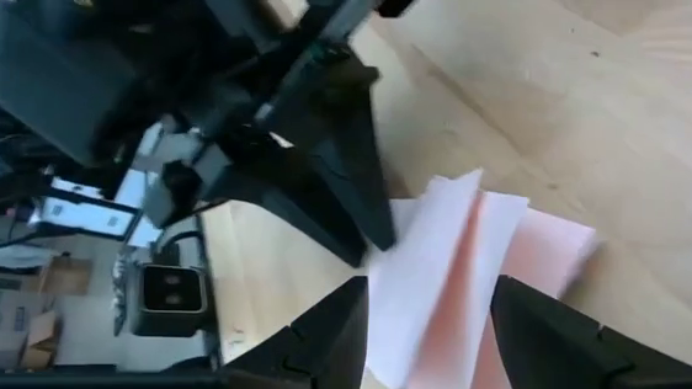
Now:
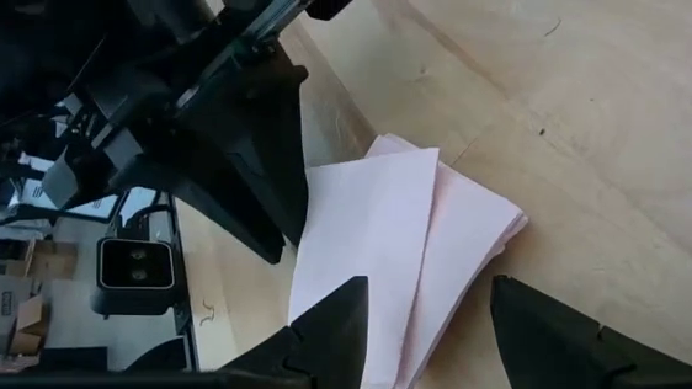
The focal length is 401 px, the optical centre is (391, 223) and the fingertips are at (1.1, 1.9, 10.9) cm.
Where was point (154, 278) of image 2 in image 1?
[186, 303]
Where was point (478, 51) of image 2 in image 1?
[496, 110]
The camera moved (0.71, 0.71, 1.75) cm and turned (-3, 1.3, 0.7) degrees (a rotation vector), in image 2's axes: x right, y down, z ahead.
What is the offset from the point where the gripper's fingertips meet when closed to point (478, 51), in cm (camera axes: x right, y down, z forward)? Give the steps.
Match in image 1: (496, 110)
Lens distortion: small
Without the rotation = (496, 110) rotated by (3, -1.3, -0.7) degrees = (486, 86)
Disparity in y = 86 - 51 = 35 px
Pixels from centre = 86 - 223 = -137 px
Depth = (focal length · move down - pixels from centre · move ahead) / disparity = (401 · 0.71 - (-137) · 1.75) / 35 = (284.71 - (-239.75)) / 35 = 524.46 / 35 = 15.0 cm
Right of the camera = (x - centre x) · depth / focal length = (478 - 391) · 15.0 / 401 = 3.3 cm
Down from the camera = (y - centre y) · depth / focal length = (51 - 223) · 15.0 / 401 = -6.4 cm
From the fingertips = (right, down, depth) - fingertips = (3.3, -6.4, 15.0) - (1.1, 1.9, 10.9) = (2.2, -8.3, 4.1) cm
Would closing now pinch that exact spot? no
